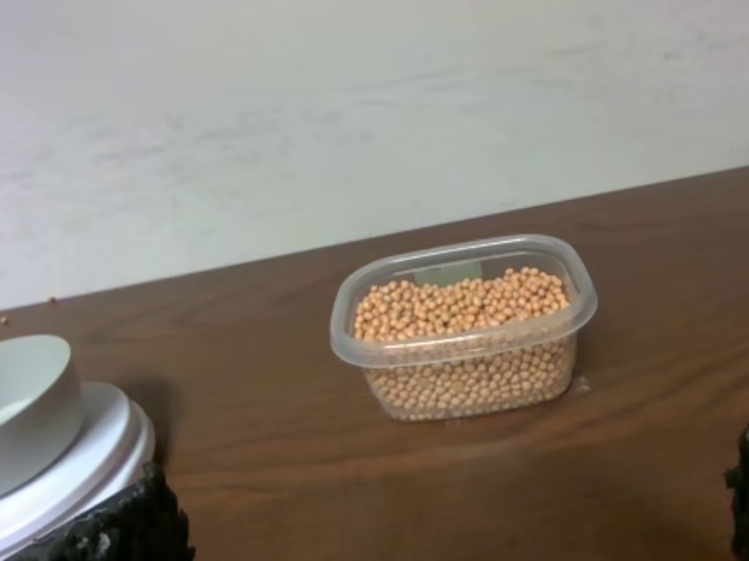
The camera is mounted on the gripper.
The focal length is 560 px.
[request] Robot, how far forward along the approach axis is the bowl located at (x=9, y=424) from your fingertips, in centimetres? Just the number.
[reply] 16.7
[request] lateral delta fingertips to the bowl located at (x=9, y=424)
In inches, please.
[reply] 9.0 left
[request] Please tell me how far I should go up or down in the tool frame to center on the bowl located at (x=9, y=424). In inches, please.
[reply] 4.2 down
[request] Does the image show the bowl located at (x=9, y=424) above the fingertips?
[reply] yes
